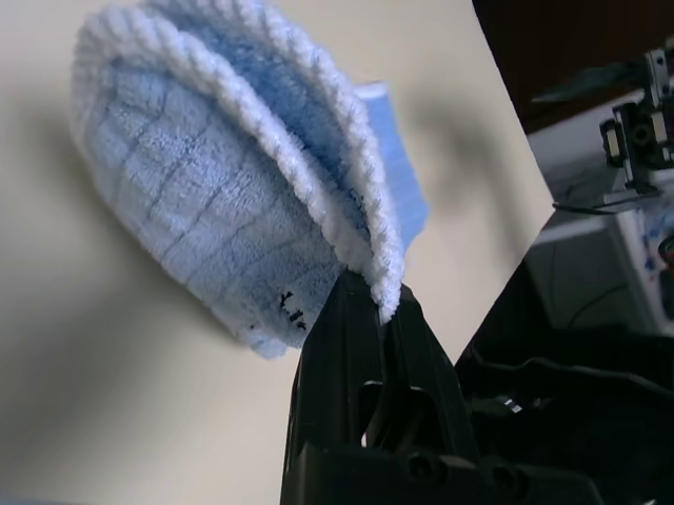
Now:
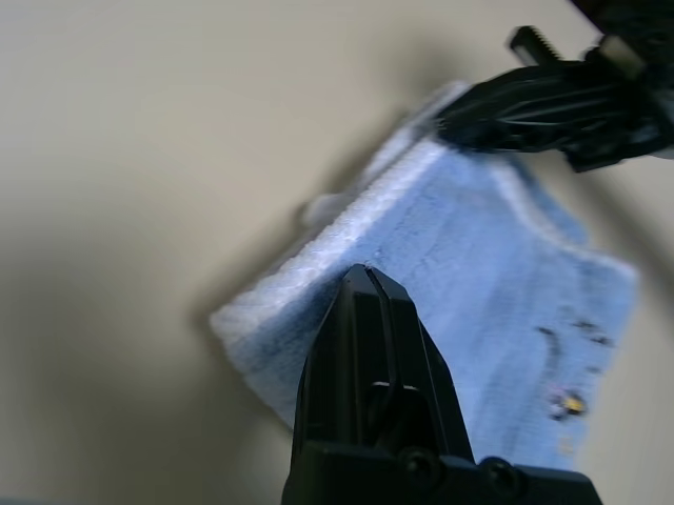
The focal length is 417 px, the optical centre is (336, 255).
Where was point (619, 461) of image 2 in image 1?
hidden
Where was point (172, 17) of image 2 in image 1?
out of view
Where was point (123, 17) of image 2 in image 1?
out of view
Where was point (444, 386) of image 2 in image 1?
on the gripper
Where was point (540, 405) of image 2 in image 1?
hidden
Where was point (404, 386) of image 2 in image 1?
on the gripper
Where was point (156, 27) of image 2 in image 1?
out of view
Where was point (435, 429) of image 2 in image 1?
on the gripper
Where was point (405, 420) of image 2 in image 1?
on the gripper
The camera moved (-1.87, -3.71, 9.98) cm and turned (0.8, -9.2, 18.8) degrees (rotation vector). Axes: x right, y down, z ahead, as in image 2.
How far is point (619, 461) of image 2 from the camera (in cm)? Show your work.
Same point in image 1: hidden, so can't triangulate
Depth ≈ 18.3 cm
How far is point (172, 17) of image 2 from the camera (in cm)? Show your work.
Same point in image 1: out of view, so can't triangulate
Depth ≈ 19.6 cm
